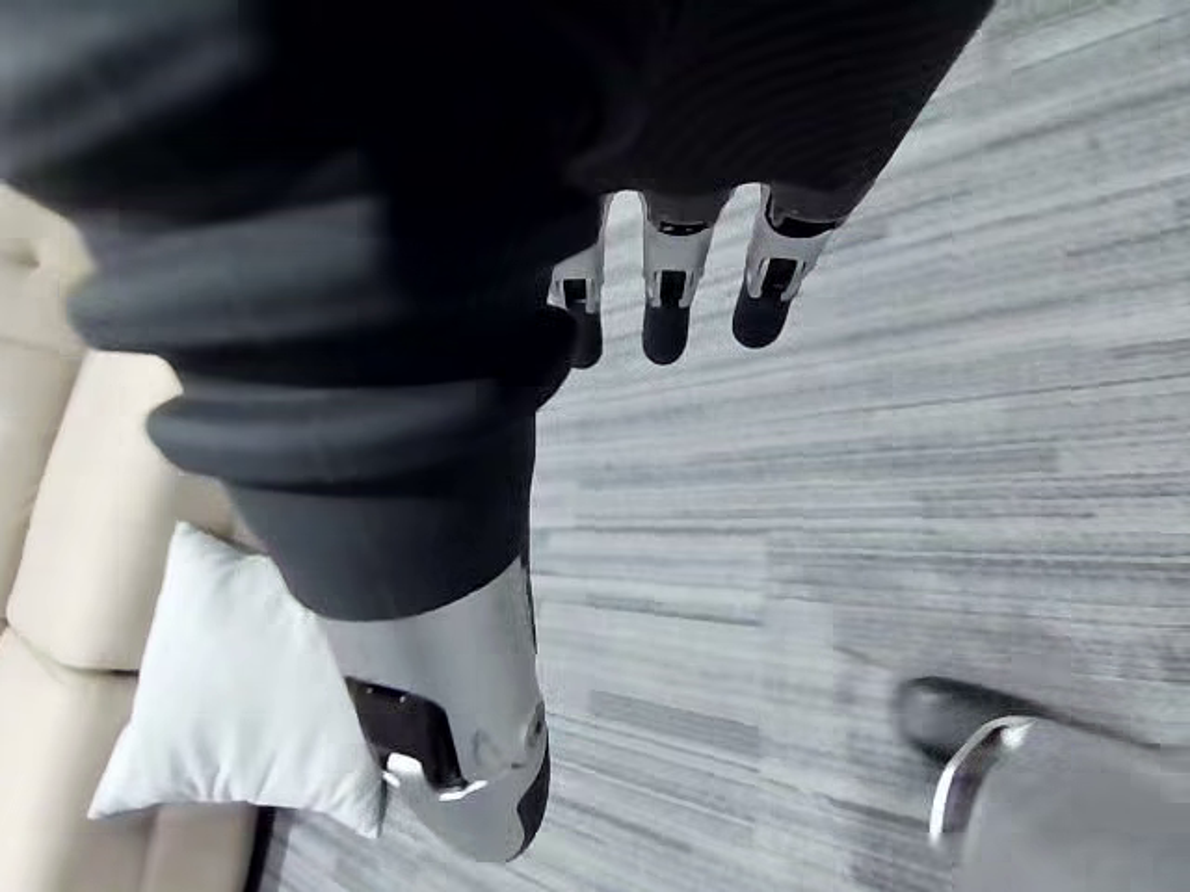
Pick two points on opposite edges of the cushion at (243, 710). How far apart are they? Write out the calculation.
Actual span ≈ 35.3 cm
Edge pixels: (237, 799), (255, 556)
Apparent span = √((255 - 237)² + (799 - 556)²) = 244 px
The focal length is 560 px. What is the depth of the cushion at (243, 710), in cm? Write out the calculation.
Depth = focal length × actual span / apparent span = 560 × 35.3 / 244 = 81.0 cm
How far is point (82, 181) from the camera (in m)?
0.05
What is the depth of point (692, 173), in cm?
8.2
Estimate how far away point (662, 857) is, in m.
0.59
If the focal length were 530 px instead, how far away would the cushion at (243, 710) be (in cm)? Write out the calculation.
Depth = focal length × actual span / apparent span = 530 × 35.3 / 244 = 76.7 cm
